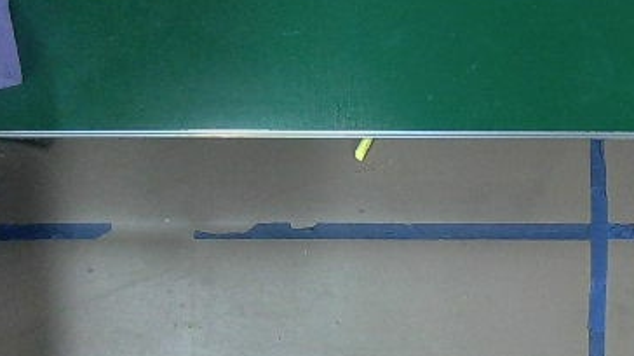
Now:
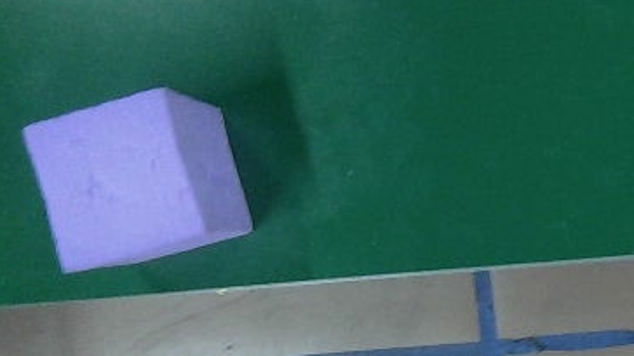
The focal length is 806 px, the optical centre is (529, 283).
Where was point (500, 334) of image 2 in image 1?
[610, 218]
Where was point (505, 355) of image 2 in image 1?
[613, 238]
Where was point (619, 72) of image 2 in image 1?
out of view
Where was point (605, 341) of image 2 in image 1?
out of view
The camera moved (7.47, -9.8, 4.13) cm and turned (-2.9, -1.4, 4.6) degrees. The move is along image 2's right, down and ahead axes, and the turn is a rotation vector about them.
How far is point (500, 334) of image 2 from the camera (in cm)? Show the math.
Match in image 1: (610, 218)
Lens distortion: small
With the camera's turn undone = (610, 218) rotated by (2.9, 1.4, -4.6) degrees = (623, 169)
Shift in y = 169 - 334 = -165 px
Pixels from centre = 169 - 283 = -114 px
Depth = (focal length * move down - pixels from centre * move ahead) / shift = (806 * (-9.8) - (-114) * 4.13) / (-165) = (-7898.8 - (-470.82)) / (-165) = -7427.98 / (-165) = 45.0 cm
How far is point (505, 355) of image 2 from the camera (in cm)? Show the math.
Match in image 1: (613, 238)
Lens distortion: small
With the camera's turn undone = (613, 238) rotated by (2.9, 1.4, -4.6) degrees = (628, 189)
Shift in y = 189 - 355 = -166 px
Pixels from centre = 189 - 283 = -94 px
Depth = (focal length * move down - pixels from centre * move ahead) / shift = (806 * (-9.8) - (-94) * 4.13) / (-166) = (-7898.8 - (-388.22)) / (-166) = -7510.58 / (-166) = 45.2 cm
